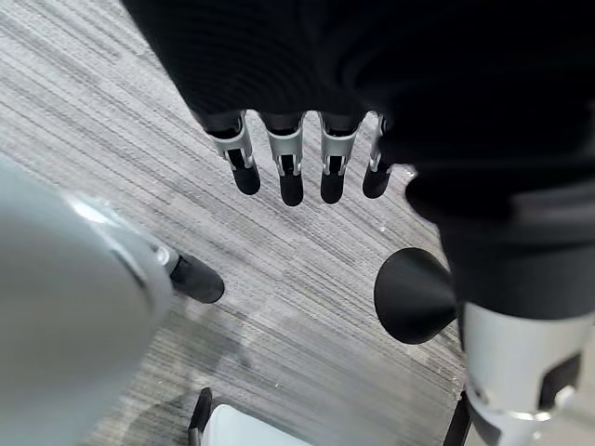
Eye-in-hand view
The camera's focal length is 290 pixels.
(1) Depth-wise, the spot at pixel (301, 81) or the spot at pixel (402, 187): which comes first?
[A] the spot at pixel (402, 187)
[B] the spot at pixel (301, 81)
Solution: [B] the spot at pixel (301, 81)
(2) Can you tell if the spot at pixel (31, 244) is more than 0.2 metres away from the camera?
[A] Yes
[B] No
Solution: [B] No
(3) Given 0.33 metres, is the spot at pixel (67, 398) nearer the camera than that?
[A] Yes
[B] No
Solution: [A] Yes
